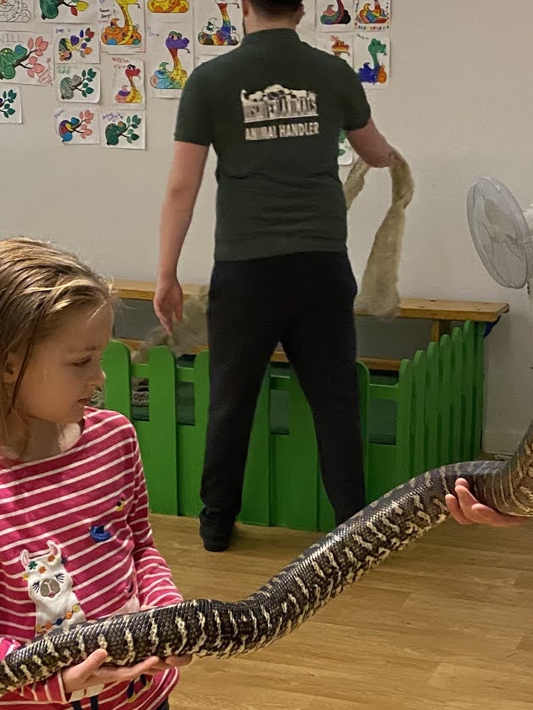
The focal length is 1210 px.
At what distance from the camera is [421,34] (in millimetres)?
5154

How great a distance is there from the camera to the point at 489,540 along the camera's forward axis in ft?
13.7

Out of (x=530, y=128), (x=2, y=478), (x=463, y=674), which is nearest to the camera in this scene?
(x=2, y=478)

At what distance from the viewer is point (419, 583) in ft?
12.5

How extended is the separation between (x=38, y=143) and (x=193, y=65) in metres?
0.86

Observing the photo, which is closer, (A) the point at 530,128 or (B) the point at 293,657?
(B) the point at 293,657

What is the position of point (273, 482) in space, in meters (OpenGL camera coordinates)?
(0.03, -0.46, -4.32)

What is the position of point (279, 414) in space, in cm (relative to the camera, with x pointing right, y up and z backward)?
(5, -22, -437)

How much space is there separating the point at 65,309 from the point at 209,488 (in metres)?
2.56

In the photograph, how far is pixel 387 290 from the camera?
487 centimetres

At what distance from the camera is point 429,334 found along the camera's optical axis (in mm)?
5344

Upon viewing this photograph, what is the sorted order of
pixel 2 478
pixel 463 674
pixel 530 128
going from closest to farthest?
pixel 2 478, pixel 463 674, pixel 530 128

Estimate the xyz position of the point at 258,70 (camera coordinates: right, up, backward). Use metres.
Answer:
(-0.02, 0.88, -3.87)

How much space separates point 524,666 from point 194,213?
2.93 metres

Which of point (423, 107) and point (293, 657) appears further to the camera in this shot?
point (423, 107)

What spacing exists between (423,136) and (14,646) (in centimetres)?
399

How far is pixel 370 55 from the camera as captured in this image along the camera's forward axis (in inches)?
206

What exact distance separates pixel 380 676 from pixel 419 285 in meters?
2.50

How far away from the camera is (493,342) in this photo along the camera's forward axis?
206 inches

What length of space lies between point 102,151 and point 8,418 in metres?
4.21

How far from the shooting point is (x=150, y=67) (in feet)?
18.3

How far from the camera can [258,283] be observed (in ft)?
12.9

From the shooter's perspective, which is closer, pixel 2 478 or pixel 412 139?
pixel 2 478
